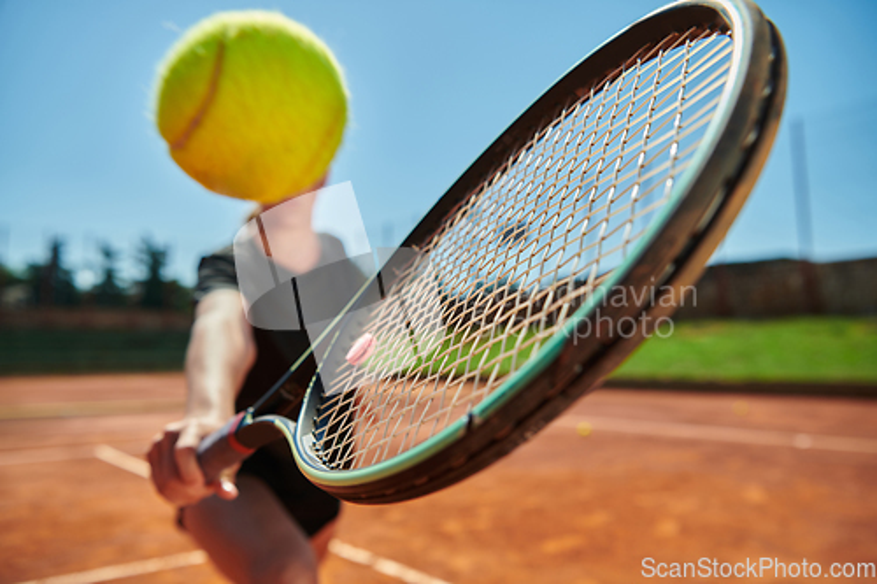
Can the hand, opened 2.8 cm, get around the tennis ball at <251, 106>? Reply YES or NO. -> NO
